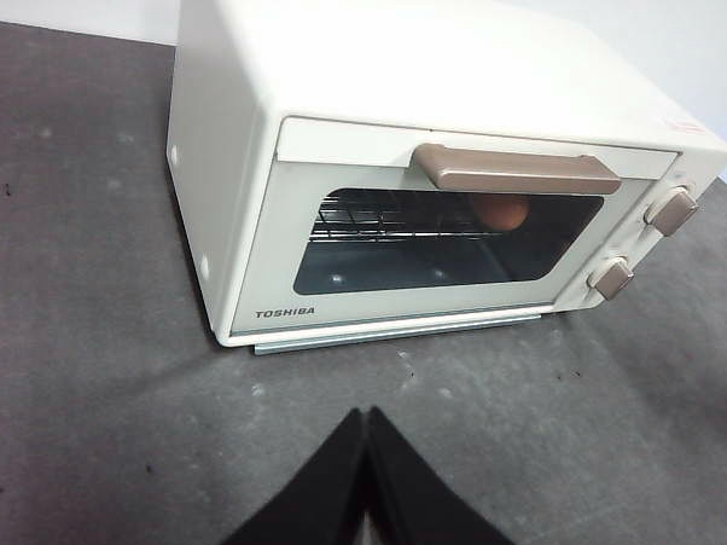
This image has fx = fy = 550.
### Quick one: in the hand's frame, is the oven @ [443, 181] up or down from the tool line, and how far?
up 2.6 cm

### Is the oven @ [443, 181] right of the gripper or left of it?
right

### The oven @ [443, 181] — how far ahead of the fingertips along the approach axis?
17.2 cm

